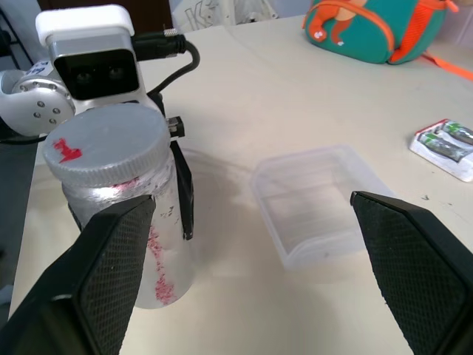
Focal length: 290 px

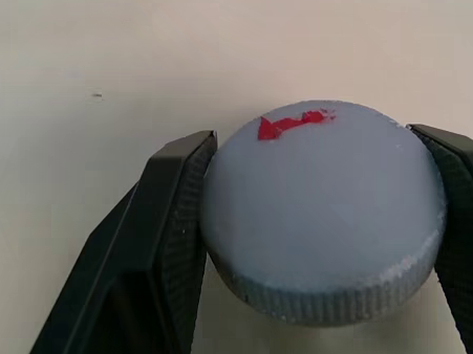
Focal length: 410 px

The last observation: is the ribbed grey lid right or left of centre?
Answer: Right
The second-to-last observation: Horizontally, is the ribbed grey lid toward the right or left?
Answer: Left
